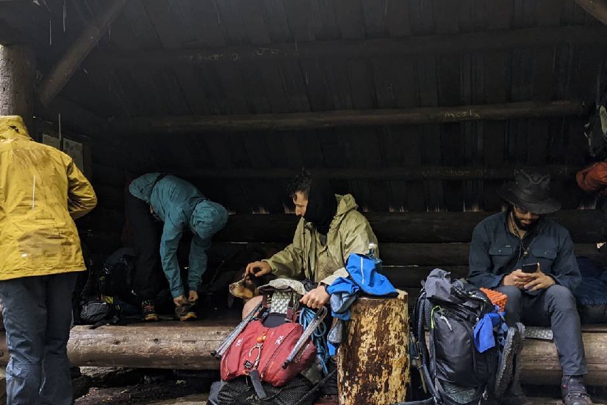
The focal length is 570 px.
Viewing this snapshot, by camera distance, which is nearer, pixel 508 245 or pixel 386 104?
pixel 508 245

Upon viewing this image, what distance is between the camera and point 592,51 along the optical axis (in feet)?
17.5

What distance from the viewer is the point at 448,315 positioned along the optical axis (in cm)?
390

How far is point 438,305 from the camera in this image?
398cm

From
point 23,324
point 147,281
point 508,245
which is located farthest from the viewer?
point 147,281

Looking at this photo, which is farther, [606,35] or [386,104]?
[386,104]

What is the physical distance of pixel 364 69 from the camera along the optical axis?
5.74 m

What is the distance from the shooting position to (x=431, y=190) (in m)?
6.92

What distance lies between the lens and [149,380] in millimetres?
6109

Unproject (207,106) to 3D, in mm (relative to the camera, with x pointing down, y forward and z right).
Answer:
(-1102, 6433, -1103)

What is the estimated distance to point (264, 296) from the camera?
15.2 feet

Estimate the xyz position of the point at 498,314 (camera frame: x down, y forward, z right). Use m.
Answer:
(0.74, 3.95, 1.29)

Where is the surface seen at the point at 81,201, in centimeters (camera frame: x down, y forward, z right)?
(-1, 412, -163)

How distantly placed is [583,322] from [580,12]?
2.63 m

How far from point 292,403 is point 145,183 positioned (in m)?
2.81

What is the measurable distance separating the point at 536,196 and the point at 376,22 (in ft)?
6.64

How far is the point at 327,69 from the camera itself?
579 centimetres

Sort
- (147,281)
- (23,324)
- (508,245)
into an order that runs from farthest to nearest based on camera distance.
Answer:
(147,281) → (508,245) → (23,324)

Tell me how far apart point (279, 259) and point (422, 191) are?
7.87 ft

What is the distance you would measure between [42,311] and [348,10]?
3.45 meters

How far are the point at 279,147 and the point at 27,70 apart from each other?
2.92m

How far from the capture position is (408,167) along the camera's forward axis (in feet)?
21.8

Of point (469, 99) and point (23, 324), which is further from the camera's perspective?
point (469, 99)
